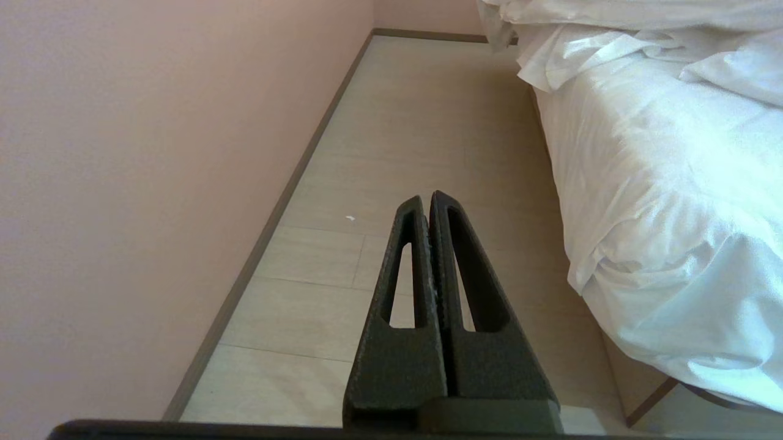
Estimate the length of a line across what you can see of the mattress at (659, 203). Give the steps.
True size ≈ 47.9 cm
Edge pixels: (659, 60), (659, 369)
Size in the image = 369 - 60 = 309 px
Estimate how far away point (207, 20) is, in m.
0.70
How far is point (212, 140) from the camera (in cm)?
76.0
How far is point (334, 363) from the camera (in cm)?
84.2
